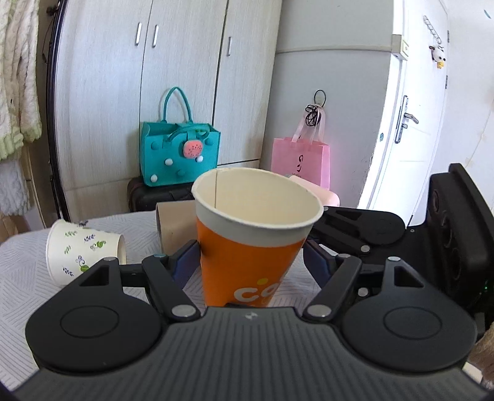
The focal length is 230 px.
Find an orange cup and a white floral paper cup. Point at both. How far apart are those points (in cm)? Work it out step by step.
Orange cup: at (280, 210), depth: about 17.6 cm
White floral paper cup: at (74, 248), depth: about 16.7 cm
Gap in the image plane: about 19.4 cm
Depth gap = 17.6 - 16.7 = 0.9 cm
Distance = sqrt(gap in the image plane^2 + depth gap^2) = sqrt(19.4^2 + 0.9^2) = 19.4 cm
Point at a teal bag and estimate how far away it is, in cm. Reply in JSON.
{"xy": [175, 153], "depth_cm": 76.1}
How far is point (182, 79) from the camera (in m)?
0.851
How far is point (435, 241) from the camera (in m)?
0.121
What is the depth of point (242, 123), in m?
1.152
